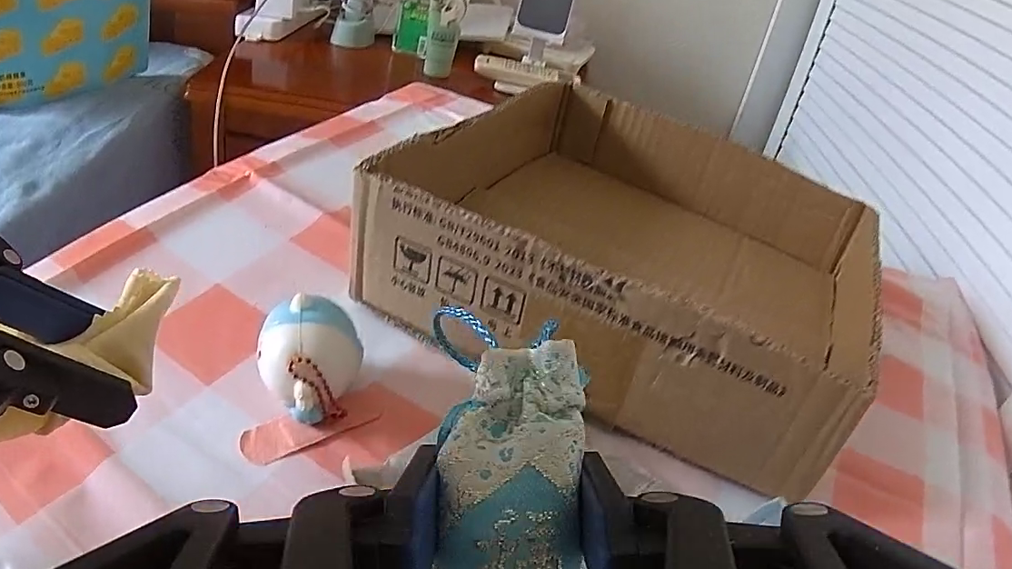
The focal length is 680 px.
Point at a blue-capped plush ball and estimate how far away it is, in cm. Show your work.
Pixel: (308, 346)
Edges: (273, 310), (344, 394)
Apparent size = sqrt((344 - 273)^2 + (394 - 310)^2) = 110 px
Real size ≈ 4.5 cm
Depth = focal length * real size / apparent size = 680 * 4.5 / 110 = 27.8 cm
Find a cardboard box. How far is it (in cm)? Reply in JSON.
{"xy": [712, 285], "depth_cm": 40.9}
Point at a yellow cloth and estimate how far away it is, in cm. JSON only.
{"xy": [116, 343], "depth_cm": 18.5}
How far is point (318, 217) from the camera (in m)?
0.396
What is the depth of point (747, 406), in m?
0.265
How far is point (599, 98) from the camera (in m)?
0.478
